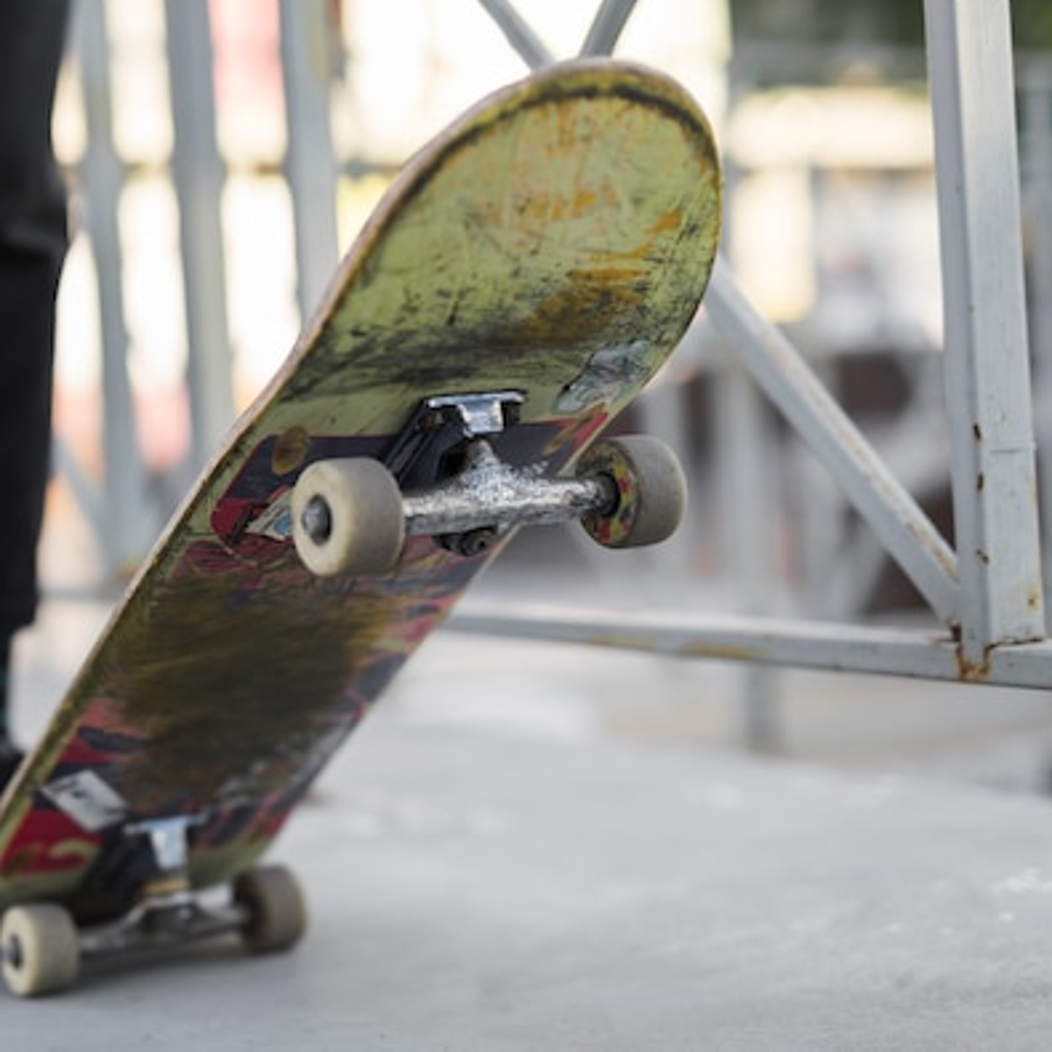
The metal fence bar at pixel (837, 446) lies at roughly 1.80 metres from the camera.
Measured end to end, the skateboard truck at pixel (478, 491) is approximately 0.21 metres.
